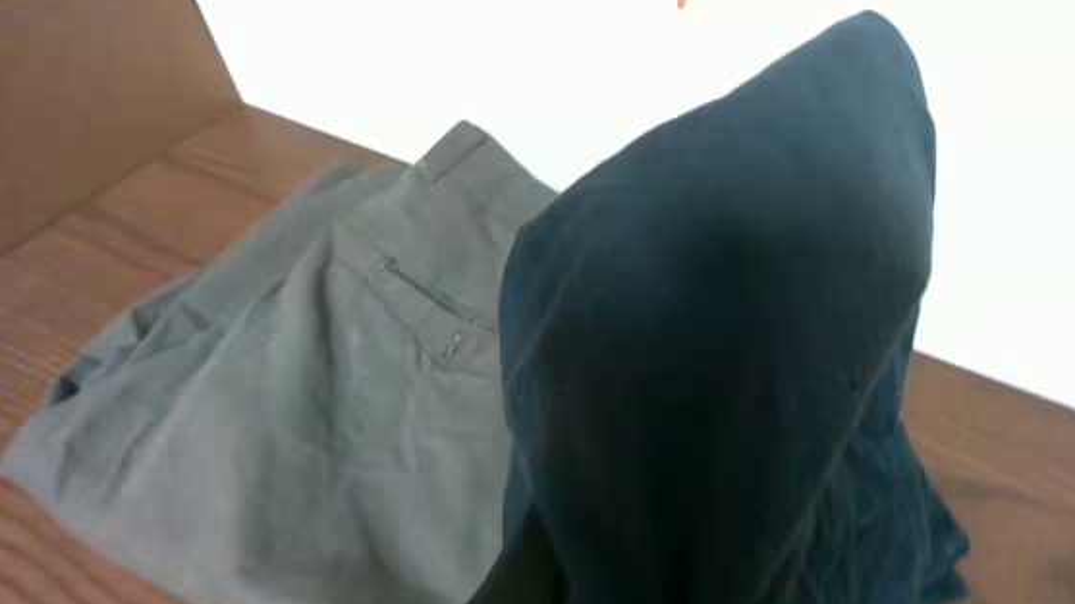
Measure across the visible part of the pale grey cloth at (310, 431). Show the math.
True size ≈ 26.2 cm
Opposite edges: (178, 593), (524, 170)
Apparent size = √((524 − 178)² + (593 − 170)²) = 546 px
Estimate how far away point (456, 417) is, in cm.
29.4
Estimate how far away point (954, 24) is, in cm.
24.0
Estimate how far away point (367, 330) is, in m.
0.314
